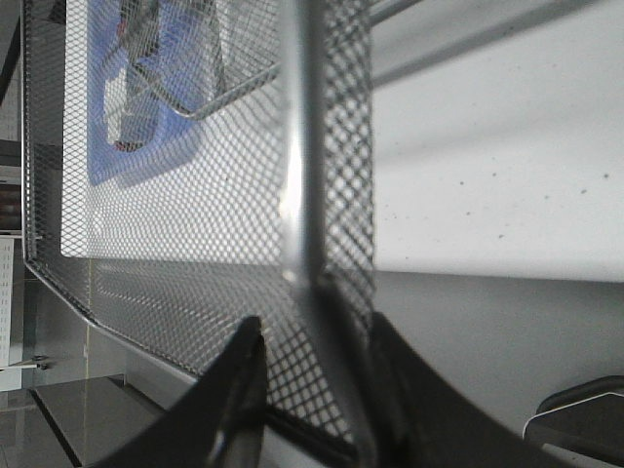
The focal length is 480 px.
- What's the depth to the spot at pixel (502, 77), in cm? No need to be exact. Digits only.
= 18
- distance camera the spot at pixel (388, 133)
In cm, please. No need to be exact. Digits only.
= 22
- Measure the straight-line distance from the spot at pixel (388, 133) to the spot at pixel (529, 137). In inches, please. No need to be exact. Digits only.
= 3
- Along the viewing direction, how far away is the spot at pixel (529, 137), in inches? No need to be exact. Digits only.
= 7
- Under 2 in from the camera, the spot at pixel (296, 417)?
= no
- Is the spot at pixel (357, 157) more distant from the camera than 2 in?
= yes
